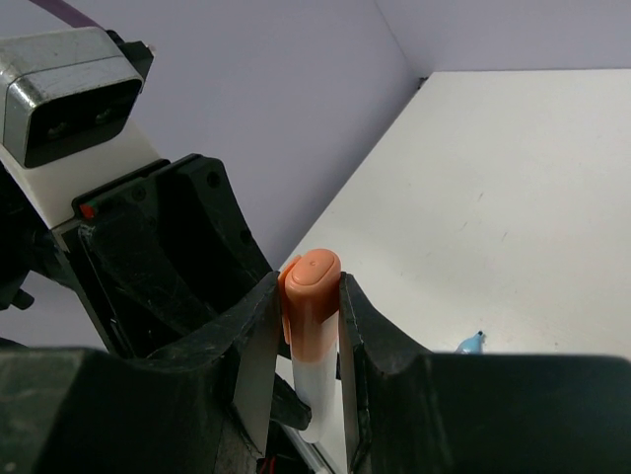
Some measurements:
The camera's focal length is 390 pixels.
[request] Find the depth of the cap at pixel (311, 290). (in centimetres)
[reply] Estimated at 12.5 centimetres.
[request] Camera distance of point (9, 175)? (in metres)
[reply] The depth is 0.182 metres.
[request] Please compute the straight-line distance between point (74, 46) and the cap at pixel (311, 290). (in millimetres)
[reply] roughly 113 millimetres
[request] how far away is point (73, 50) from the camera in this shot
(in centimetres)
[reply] Around 12.7 centimetres.
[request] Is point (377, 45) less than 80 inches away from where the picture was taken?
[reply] Yep.
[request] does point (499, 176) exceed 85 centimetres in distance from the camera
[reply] Nope.
